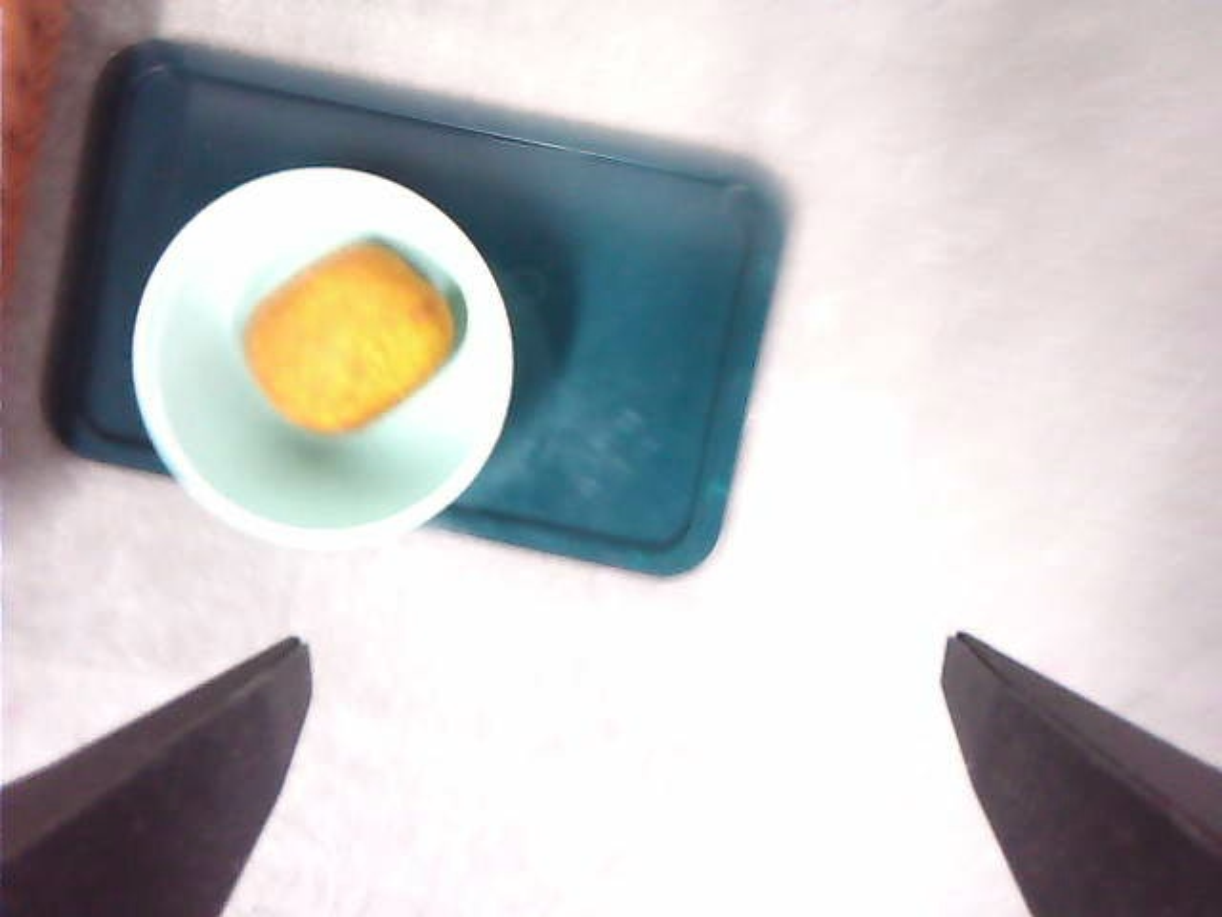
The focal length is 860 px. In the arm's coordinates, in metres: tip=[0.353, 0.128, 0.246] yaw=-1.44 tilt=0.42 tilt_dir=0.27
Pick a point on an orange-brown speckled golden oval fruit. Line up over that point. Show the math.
Orange-brown speckled golden oval fruit: pixel (340, 342)
Spot straight below the gripper: (659, 557)
Gap right in the image ≈ -0.108 m
Gap up in the image ≈ 0.075 m
Image right, in the arm's axes = (cos(yaw), sin(yaw)) = (cos(-1.44), sin(-1.44)) = (0.130, -0.991)
Image up, in the arm's axes = (-sin(yaw), cos(yaw)) = (0.991, 0.130)
Move = gap right · image right + gap up · image up = -0.108 · (0.130, -0.991) + 0.075 · (0.991, 0.130) = (0.060, 0.117) m
Target = tip + move = (0.353, 0.128) + (0.060, 0.117) = (0.413, 0.245) m
Distance to move = √(0.060² + 0.117²) = 0.131 m
Lined up before the move (within 0.02 m)? 0.131 ≥ 0.02, so no
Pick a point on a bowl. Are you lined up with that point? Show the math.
Bowl: pixel (298, 488)
Spot straight below the gripper: (659, 557)
Gap right in the image ≈ -0.127 m
Gap up in the image ≈ 0.025 m
Image right, in the arm's axes = (cos(yaw), sin(yaw)) = (cos(-1.44), sin(-1.44)) = (0.130, -0.991)
Image up, in the arm's axes = (-sin(yaw), cos(yaw)) = (0.991, 0.130)
Move = gap right · image right + gap up · image up = -0.127 · (0.130, -0.991) + 0.025 · (0.991, 0.130) = (0.008, 0.129) m
Target = tip + move = (0.353, 0.128) + (0.008, 0.129) = (0.361, 0.257) m
Distance to move = √(0.008² + 0.129²) = 0.129 m
Lined up (within 0.02 m)? 0.129 ≥ 0.02, so no
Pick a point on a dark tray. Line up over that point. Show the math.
Dark tray: pixel (631, 249)
Spot straight below the gripper: (659, 557)
Gap right in the image ≈ -0.013 m
Gap up in the image ≈ 0.120 m
Image right, in the arm's axes = (cos(yaw), sin(yaw)) = (cos(-1.44), sin(-1.44)) = (0.130, -0.991)
Image up, in the arm's axes = (-sin(yaw), cos(yaw)) = (0.991, 0.130)
Move = gap right · image right + gap up · image up = -0.013 · (0.130, -0.991) + 0.120 · (0.991, 0.130) = (0.117, 0.028) m
Target = tip + move = (0.353, 0.128) + (0.117, 0.028) = (0.470, 0.156) m
Distance to move = √(0.117² + 0.028²) = 0.120 m
Lined up before the move (within 0.02 m)? 0.120 ≥ 0.02, so no
